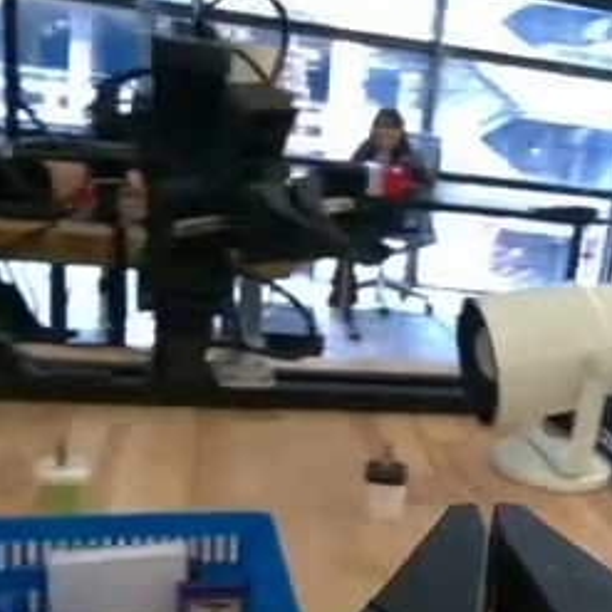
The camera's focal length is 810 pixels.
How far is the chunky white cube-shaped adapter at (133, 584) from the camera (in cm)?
36.4
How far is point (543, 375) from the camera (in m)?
0.623
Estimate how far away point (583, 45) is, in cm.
417.5
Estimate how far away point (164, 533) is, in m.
0.414
